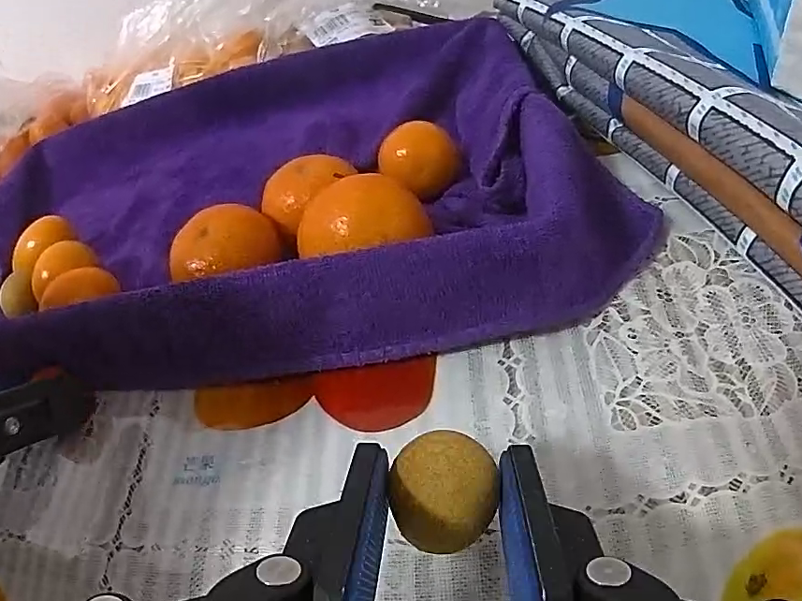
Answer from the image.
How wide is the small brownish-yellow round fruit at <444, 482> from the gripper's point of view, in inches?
0.8in.
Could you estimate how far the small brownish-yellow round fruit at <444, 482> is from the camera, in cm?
10.2cm.
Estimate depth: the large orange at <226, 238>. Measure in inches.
7.3in.
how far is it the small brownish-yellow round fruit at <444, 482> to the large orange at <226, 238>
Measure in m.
0.124m.
